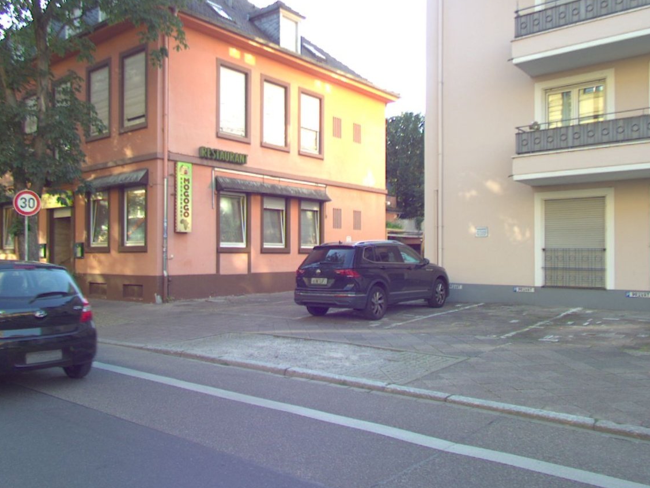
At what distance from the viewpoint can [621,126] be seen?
484 inches

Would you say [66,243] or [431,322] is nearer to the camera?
[431,322]

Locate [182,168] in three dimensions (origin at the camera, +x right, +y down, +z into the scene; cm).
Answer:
(-421, -216, 1675)

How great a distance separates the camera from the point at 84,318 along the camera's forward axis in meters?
5.85

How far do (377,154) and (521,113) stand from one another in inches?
439

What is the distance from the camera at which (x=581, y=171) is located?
501 inches

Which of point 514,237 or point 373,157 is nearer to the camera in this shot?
point 514,237

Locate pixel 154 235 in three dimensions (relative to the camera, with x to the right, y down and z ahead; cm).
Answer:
(-491, -23, 1626)

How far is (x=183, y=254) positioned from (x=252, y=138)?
482 centimetres

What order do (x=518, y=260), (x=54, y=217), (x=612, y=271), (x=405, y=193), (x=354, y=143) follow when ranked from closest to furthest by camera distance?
(x=612, y=271)
(x=518, y=260)
(x=54, y=217)
(x=354, y=143)
(x=405, y=193)

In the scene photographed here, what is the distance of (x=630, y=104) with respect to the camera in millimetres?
13261

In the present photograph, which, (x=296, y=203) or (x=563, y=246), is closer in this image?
(x=563, y=246)

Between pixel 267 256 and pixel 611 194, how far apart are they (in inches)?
422

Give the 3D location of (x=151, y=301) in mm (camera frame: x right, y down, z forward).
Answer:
(-4987, 1618, 16198)

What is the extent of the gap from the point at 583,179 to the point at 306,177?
10.5 m

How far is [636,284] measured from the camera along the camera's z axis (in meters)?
13.1

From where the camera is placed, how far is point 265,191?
63.7 ft

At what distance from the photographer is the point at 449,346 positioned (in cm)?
916

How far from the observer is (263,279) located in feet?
64.2

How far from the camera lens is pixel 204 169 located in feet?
57.8

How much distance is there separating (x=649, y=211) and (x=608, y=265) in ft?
4.62

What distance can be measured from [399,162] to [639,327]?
30.7m

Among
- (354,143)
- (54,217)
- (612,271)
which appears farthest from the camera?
(354,143)
